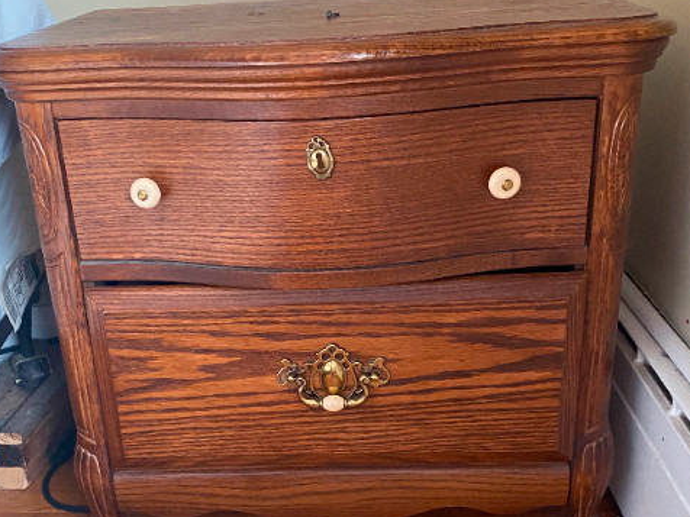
The physical length of the top drawer located at x=342, y=209 comes to roughly 18.7 in.
End to end, the bottom drawer located at x=339, y=377 spans about 18.6 in.
From the viewpoint of this photo, the top drawer located at x=342, y=209 is 41.7 in away.
The wooden dresser is at a depth of 42.3 in.
